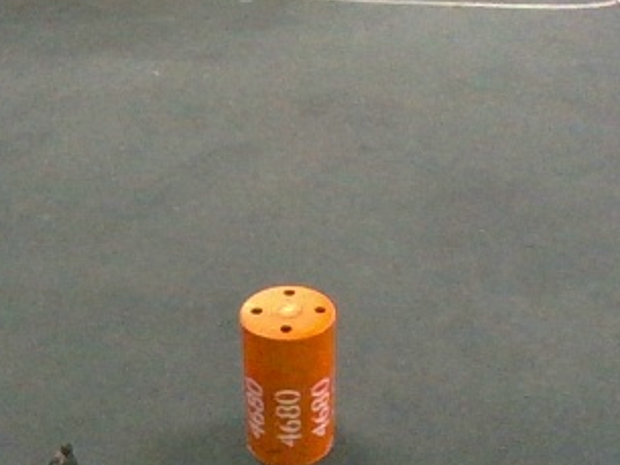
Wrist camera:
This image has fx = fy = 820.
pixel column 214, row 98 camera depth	91 centimeters.
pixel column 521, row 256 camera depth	58 centimeters.
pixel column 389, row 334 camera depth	49 centimeters.
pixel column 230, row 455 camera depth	39 centimeters.
